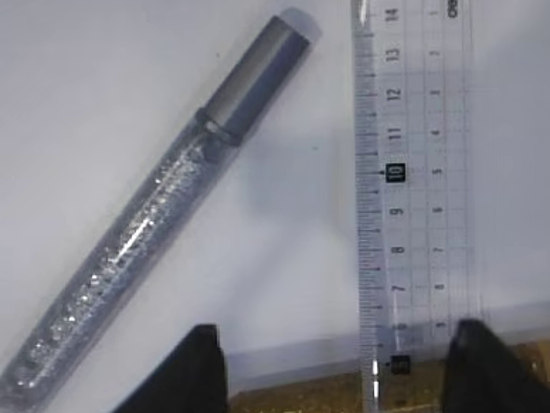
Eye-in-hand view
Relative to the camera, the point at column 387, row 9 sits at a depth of 177 mm.
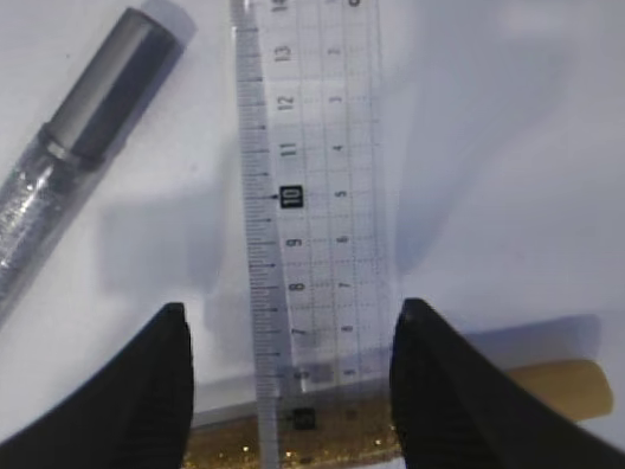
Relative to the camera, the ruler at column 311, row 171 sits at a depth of 129 mm.
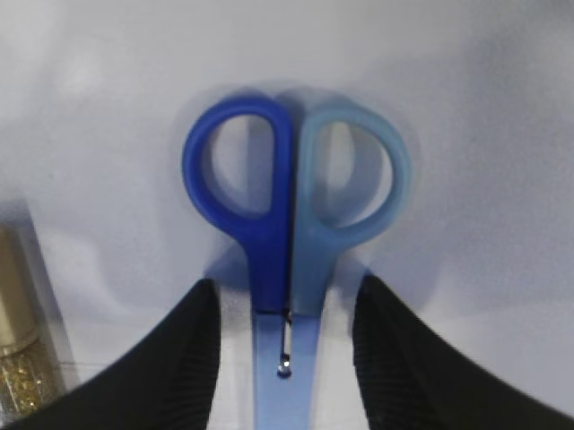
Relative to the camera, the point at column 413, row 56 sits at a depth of 97 mm.
